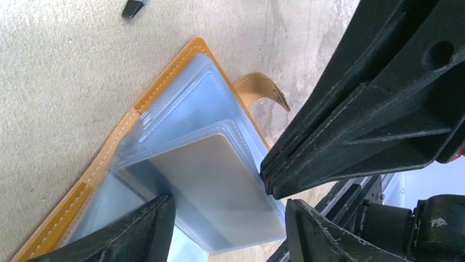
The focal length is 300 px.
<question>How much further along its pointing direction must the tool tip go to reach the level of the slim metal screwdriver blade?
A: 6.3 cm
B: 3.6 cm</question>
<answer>A: 6.3 cm</answer>
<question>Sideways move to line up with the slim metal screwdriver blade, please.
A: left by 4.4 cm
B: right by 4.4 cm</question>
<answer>A: left by 4.4 cm</answer>
